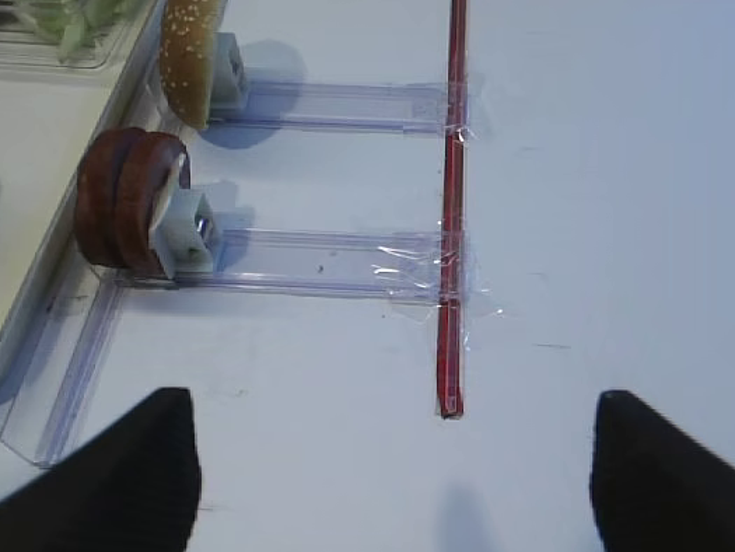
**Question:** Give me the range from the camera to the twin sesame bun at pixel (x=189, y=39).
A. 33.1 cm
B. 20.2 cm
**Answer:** A

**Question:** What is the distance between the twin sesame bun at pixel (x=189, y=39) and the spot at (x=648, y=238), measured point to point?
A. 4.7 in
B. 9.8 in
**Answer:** B

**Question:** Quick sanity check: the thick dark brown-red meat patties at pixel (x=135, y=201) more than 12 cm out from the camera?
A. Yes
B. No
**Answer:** A

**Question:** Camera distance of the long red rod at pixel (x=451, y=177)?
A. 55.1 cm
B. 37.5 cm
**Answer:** B

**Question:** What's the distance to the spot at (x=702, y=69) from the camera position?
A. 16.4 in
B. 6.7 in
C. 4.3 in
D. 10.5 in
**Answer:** A

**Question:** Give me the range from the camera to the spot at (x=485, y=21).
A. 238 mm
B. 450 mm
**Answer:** B

